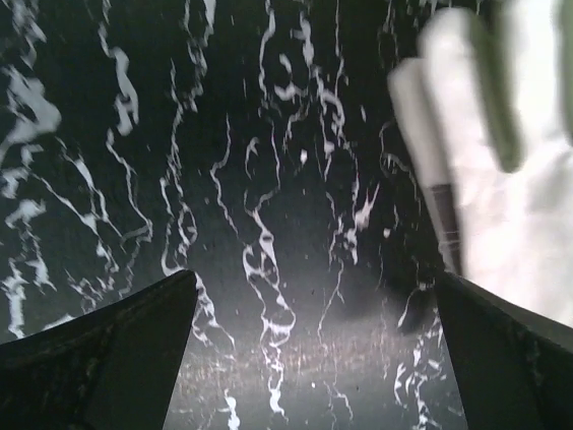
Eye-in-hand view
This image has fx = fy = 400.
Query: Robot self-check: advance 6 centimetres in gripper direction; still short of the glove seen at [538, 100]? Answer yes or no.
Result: yes
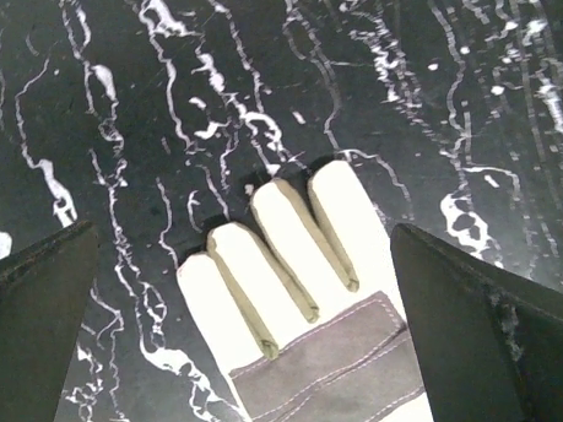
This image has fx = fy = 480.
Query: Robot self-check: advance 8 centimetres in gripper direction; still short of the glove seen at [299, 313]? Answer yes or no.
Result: no
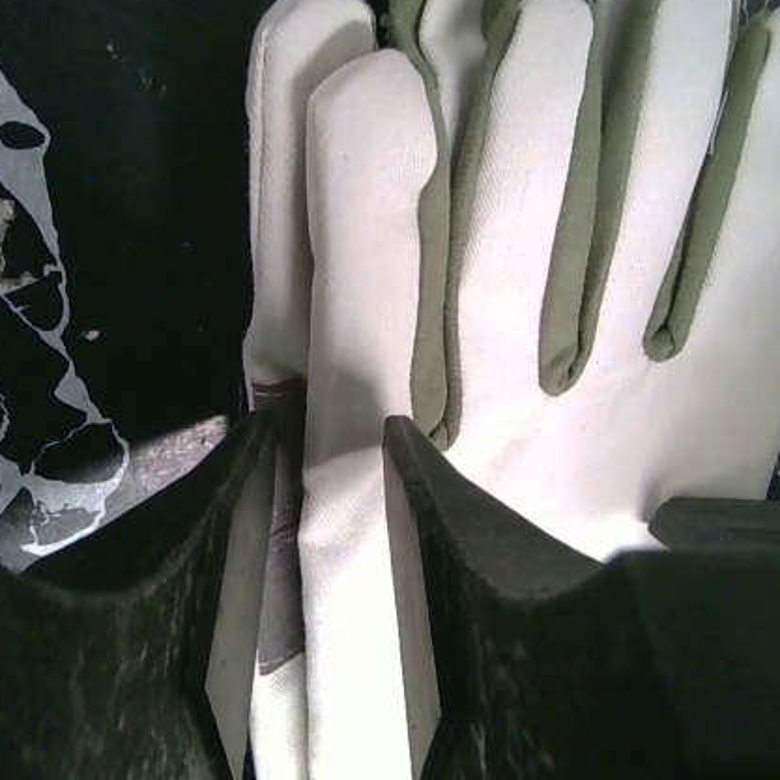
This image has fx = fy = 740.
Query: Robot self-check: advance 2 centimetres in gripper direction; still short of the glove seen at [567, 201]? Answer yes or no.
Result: yes
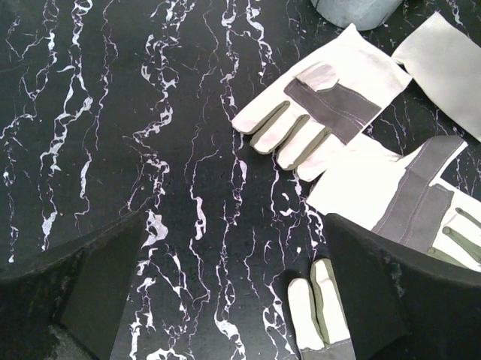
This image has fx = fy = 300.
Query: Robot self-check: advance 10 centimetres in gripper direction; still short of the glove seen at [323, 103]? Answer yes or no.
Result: yes
